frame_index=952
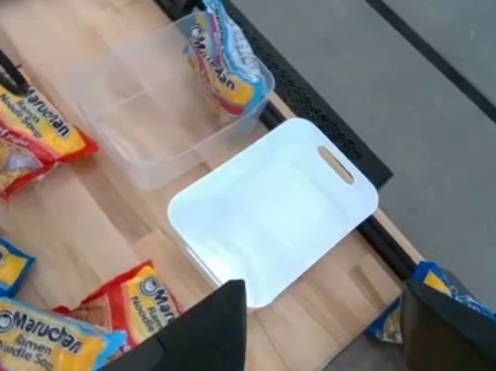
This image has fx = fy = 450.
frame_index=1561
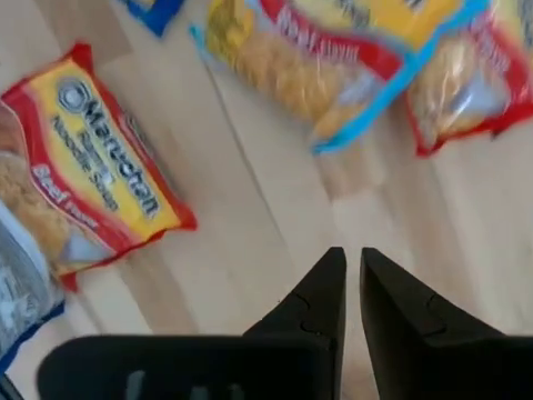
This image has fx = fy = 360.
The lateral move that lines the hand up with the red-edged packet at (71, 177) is one hundred seventy-three millimetres left.
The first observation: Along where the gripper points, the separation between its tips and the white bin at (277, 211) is three hundred sixty-nine millimetres.
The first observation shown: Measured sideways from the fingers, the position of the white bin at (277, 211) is eighteen millimetres left.
